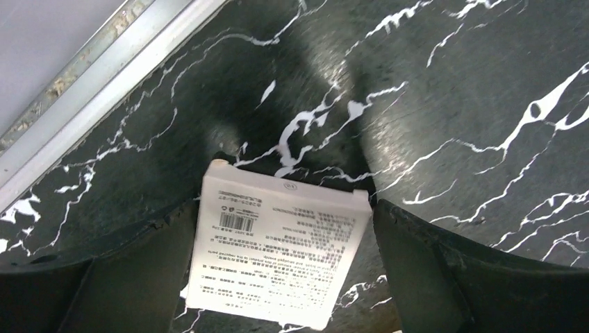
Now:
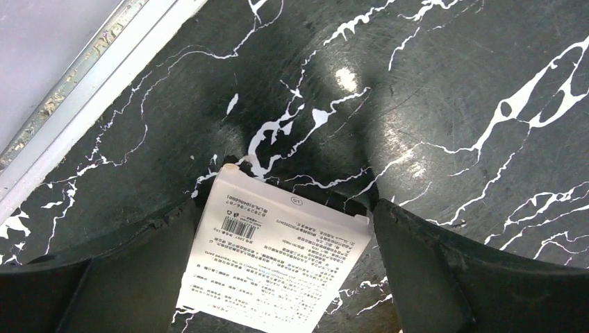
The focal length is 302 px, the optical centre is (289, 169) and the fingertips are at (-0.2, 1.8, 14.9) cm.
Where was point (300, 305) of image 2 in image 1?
[313, 291]
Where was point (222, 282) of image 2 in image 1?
[231, 279]
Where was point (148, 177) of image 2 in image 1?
[173, 163]
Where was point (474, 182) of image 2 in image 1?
[497, 180]
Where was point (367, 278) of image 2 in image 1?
[384, 272]
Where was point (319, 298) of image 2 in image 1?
[330, 281]
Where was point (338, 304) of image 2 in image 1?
[354, 297]
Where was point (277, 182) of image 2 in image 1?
[305, 174]
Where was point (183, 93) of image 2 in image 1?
[218, 78]
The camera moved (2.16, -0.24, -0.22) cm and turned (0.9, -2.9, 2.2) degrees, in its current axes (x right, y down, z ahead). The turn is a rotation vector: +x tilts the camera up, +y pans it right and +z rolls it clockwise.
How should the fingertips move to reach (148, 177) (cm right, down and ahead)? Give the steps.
Same point in image 1: (173, 163)
Lens distortion: small
Corrected for the turn = (173, 163) rotated by (-0.9, 2.9, -2.2) degrees = (190, 172)
Disparity in x = 190 - 148 = 42 px
Pixels from centre = 190 - 289 = -99 px
Depth = (focal length · move right - pixels from centre · move ahead) / disparity = (302 · 2.16 - (-99) · (-0.22)) / 42 = (652.32 - 21.78) / 42 = 630.54 / 42 = 15.0 cm
Right of the camera = (x - centre x) · depth / focal length = (148 - 289) · 15.0 / 302 = -7.0 cm
Down from the camera = (y - centre y) · depth / focal length = (177 - 169) · 15.0 / 302 = 0.4 cm
Offset = (right, down, depth) - fingertips = (-7.0, 0.4, 15.0) - (-0.2, 1.8, 14.9) = (-6.8, -1.4, 0.1) cm
Between the fingers? no
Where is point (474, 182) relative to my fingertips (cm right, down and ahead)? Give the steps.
Same point in image 1: (497, 180)
Lens distortion: small
Corrected for the turn = (497, 180) rotated by (-0.9, 2.9, -2.2) degrees = (521, 177)
Disparity in x = 521 - 474 = 47 px
Pixels from centre = 521 - 289 = 232 px
Depth = (focal length · move right - pixels from centre · move ahead) / disparity = (302 · 2.16 - 232 · (-0.22)) / 47 = (652.32 - (-51.04)) / 47 = 703.36 / 47 = 15.0 cm
Right of the camera = (x - centre x) · depth / focal length = (474 - 289) · 15.0 / 302 = 9.2 cm
Down from the camera = (y - centre y) · depth / focal length = (182 - 169) · 15.0 / 302 = 0.6 cm
Offset = (right, down, depth) - fingertips = (9.2, 0.6, 15.0) - (-0.2, 1.8, 14.9) = (9.4, -1.2, 0.1) cm
Between the fingers? no
